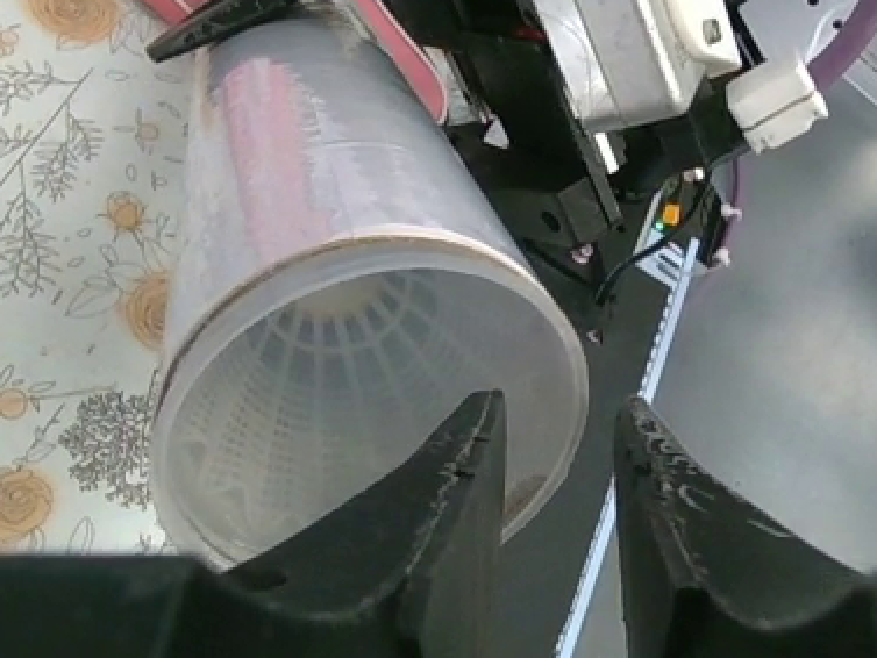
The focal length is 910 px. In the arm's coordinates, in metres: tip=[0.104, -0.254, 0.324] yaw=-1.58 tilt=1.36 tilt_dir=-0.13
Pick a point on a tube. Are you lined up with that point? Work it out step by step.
Tube: pixel (829, 66)
Spot straight below the gripper: (553, 412)
Gap right in the image ≈ 0.059 m
Gap up in the image ≈ 0.088 m
Image right, in the arm's axes = (cos(yaw), sin(yaw)) = (cos(-1.58), sin(-1.58)) = (-0.009, -1.000)
Image up, in the arm's axes = (-sin(yaw), cos(yaw)) = (1.000, -0.009)
Move = gap right × image right + gap up × image up = 0.059 × (-0.009, -1.000) + 0.088 × (1.000, -0.009) = (0.087, -0.060) m
Target = tip + move = (0.104, -0.254) + (0.087, -0.060) = (0.191, -0.314) m
Distance to move = √(0.087² + (-0.060)²) = 0.106 m
Lined up (within 0.02 m)? 0.106 ≥ 0.02, so no
